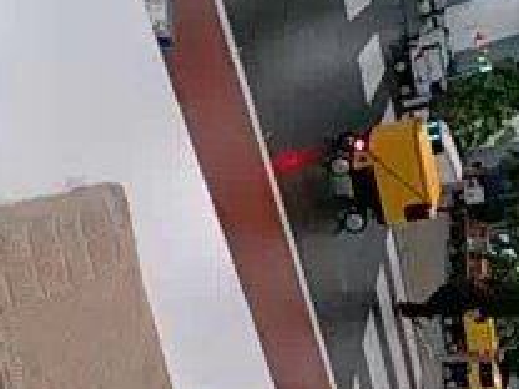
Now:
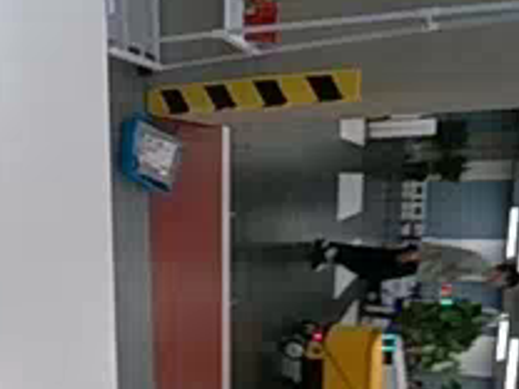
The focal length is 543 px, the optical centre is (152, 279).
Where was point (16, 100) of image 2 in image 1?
out of view
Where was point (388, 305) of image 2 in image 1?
[424, 94]
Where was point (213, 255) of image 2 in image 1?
[234, 97]
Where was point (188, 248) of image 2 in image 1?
[208, 97]
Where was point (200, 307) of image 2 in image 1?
[238, 151]
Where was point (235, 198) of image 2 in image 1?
[238, 31]
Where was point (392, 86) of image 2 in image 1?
out of view
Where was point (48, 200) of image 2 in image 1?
[109, 36]
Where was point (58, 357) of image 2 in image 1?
[157, 160]
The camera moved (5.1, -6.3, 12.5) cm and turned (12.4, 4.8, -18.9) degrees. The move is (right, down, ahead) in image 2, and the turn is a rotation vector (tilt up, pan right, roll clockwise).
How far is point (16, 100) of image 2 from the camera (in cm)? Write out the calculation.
Match in image 1: out of view, so can't triangulate
Depth ~ 36.2 cm
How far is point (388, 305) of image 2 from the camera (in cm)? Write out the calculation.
Match in image 1: (424, 94)
Lens distortion: small
With the camera's turn undone = (424, 94) rotated by (-12.4, -4.8, 18.9) degrees = (386, 303)
Disparity in x = 386 - 388 = -2 px, too small to triangulate
Depth ~ 897.2 cm
